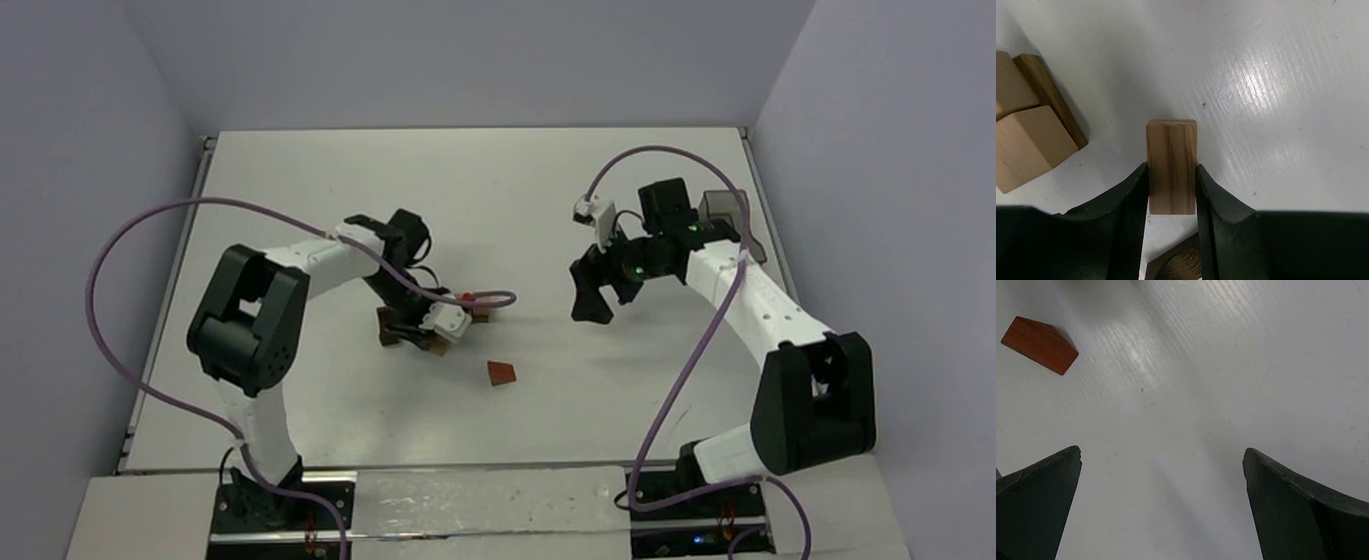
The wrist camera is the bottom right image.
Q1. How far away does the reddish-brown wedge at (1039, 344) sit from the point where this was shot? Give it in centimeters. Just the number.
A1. 24.6

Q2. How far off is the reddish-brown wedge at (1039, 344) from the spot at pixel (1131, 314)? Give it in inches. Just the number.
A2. 3.4

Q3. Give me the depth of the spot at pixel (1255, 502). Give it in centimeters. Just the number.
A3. 12.9

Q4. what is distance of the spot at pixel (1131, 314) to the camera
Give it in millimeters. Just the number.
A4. 248

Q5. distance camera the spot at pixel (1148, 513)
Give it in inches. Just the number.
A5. 10.7

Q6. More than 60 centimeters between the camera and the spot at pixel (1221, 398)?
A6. no

